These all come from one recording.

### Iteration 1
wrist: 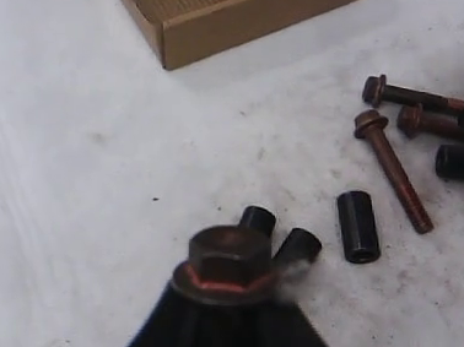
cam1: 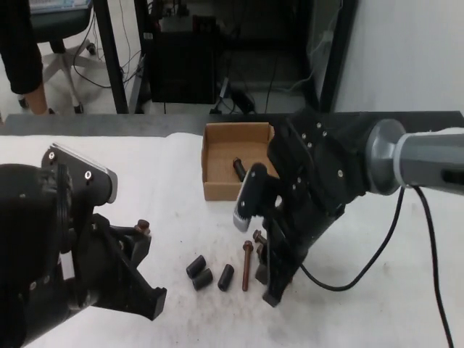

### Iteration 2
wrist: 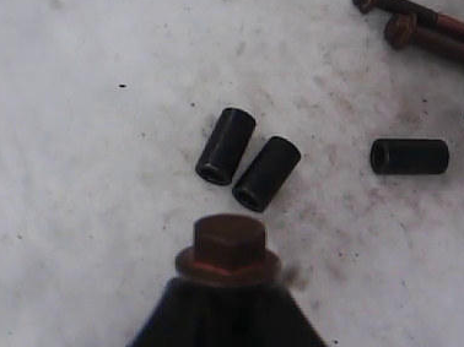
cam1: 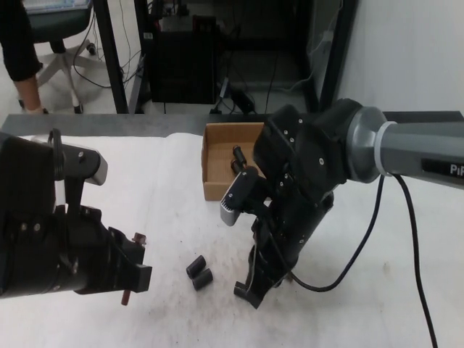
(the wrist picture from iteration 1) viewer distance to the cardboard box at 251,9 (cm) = 36.9
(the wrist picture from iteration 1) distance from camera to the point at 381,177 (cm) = 34.2
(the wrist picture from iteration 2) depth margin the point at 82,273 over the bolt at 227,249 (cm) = 15.0
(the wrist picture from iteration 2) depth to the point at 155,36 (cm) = 30.4
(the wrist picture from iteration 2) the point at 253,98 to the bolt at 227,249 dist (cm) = 20.6
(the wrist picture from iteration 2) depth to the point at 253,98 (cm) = 30.5
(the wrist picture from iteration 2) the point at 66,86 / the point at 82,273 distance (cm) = 8.9
